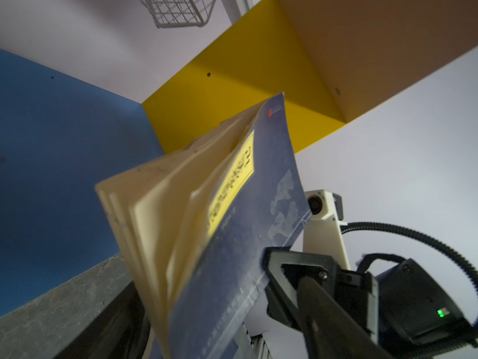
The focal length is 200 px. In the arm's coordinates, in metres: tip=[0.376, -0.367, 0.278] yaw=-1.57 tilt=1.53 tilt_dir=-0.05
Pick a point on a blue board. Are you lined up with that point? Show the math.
Blue board: pixel (29, 133)
Spot straight below the gripper: below the picture
Gap right in the picture ≈ -0.120 m
Gap up in the picture ≈ 0.112 m
Picture right, in the arm's axes = (cos(yaw), sin(yaw)) = (cos(-1.57), sin(-1.57)) = (0.001, -1.000)
Picture up, in the arm's axes = (-sin(yaw), cos(yaw)) = (1.000, 0.001)
Move = gap right × picture right + gap up × picture up = -0.120 × (0.001, -1.000) + 0.112 × (1.000, 0.001) = (0.112, 0.120) m
New position = tip + move = (0.376, -0.367) + (0.112, 0.120) = (0.488, -0.247) m
Length of the move = √(0.112² + 0.120²) = 0.164 m
Lined up (within 0.02 m)? 0.164 ≥ 0.02, so no
